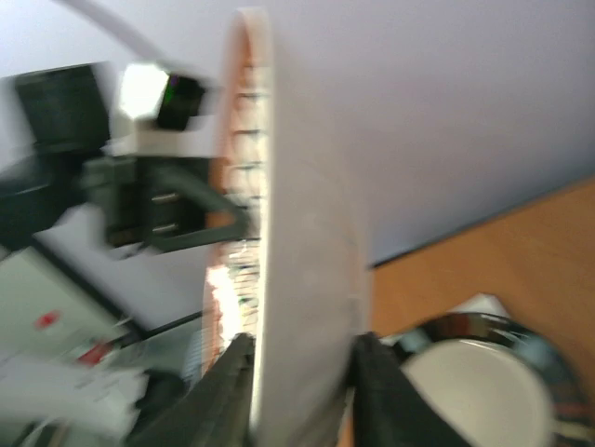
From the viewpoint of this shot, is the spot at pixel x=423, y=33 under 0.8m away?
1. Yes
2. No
1
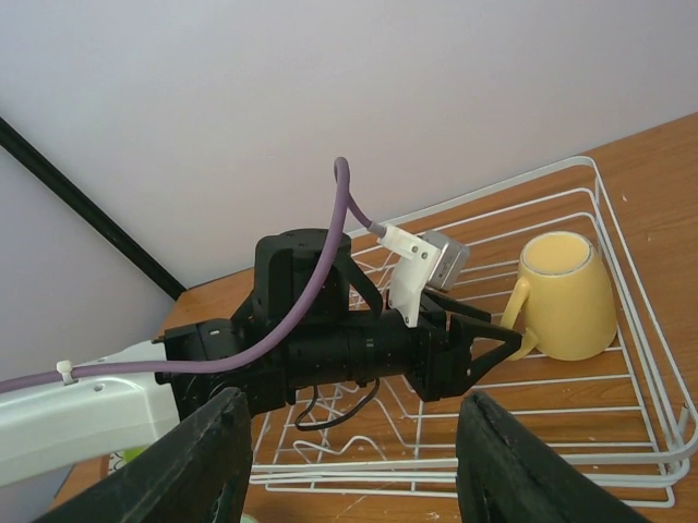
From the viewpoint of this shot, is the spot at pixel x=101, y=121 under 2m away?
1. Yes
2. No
1
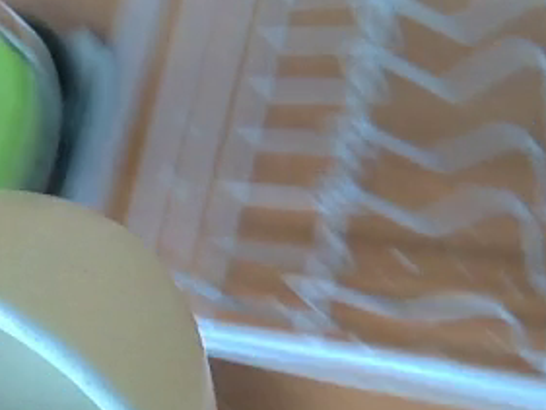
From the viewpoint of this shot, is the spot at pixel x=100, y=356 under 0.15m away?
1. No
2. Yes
2
